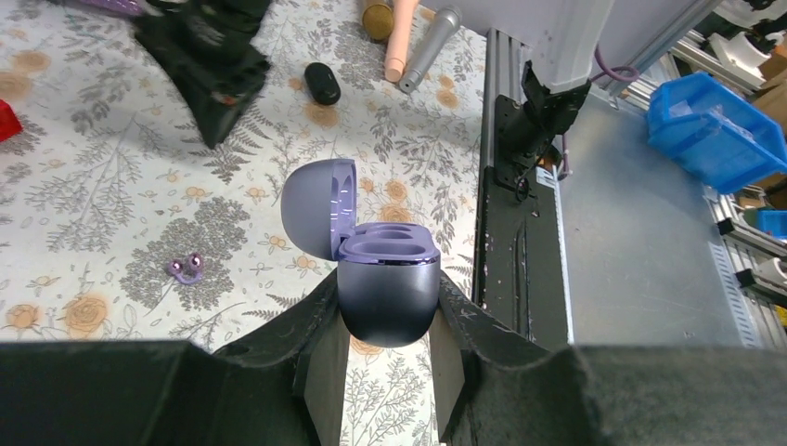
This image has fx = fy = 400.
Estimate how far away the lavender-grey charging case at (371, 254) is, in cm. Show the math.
Physical size ~ 5.3 cm
Endpoints: (312, 162), (423, 334)
Size in the image = sqrt((423 - 312)**2 + (334 - 162)**2) = 205 px
Depth = focal length * physical size / size in the image = 400 * 5.3 / 205 = 10.3 cm
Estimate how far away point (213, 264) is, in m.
0.376
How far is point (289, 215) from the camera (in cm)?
10.0
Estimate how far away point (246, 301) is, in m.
0.371
